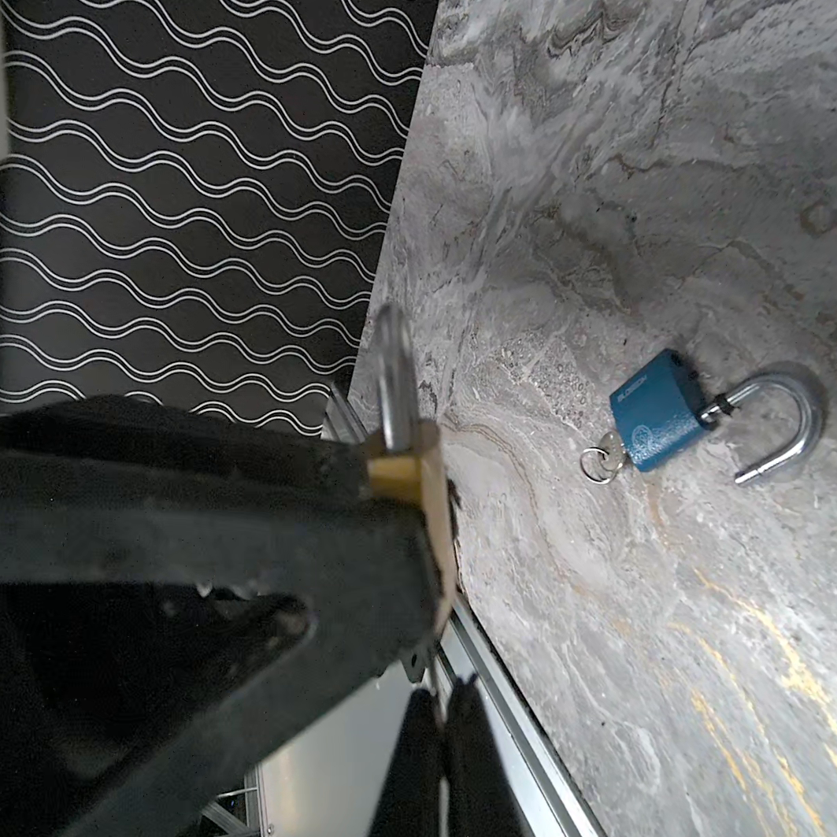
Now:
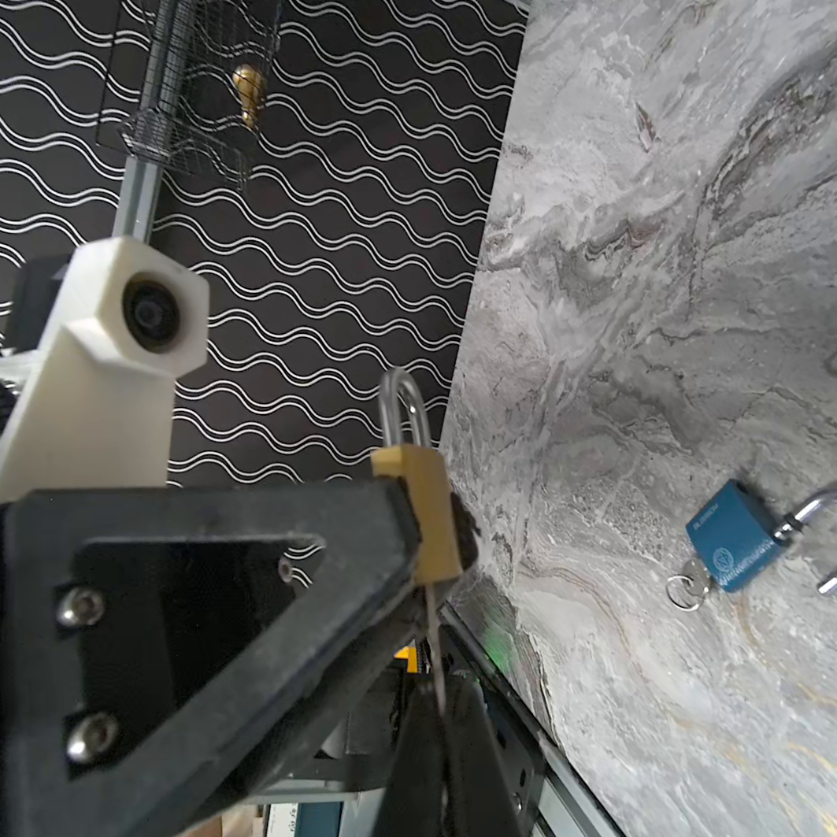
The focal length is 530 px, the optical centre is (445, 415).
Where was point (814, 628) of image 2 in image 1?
[722, 517]
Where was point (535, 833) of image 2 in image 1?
[436, 663]
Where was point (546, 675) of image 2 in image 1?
[458, 527]
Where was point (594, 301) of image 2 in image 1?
[551, 113]
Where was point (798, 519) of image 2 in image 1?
[729, 401]
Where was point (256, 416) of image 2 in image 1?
[161, 230]
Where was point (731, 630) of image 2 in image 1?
[639, 508]
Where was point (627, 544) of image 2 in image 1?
[550, 407]
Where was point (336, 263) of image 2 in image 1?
[251, 36]
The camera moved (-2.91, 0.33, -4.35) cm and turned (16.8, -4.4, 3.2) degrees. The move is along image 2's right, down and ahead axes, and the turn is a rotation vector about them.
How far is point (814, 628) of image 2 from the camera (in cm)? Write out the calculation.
In image 1: (722, 517)
Lens distortion: small, but non-square pixels can throw off triangulation
Estimated depth ≈ 21.8 cm
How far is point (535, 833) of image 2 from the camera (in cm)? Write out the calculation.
In image 1: (436, 663)
Lens distortion: small, but non-square pixels can throw off triangulation
Estimated depth ≈ 35.3 cm
